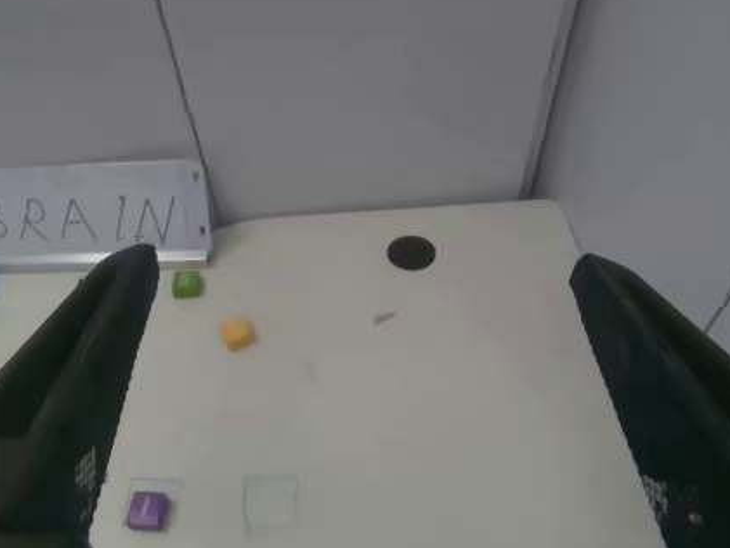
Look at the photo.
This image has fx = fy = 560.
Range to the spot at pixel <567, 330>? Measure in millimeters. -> 619 millimeters.
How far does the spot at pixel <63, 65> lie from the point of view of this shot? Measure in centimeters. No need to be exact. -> 57 centimeters.
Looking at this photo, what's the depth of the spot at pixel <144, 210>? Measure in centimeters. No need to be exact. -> 67 centimeters.
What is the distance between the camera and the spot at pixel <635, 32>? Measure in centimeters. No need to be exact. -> 54 centimeters.
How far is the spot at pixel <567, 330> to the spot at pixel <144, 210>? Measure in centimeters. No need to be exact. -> 51 centimeters.
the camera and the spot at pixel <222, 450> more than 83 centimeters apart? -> No.
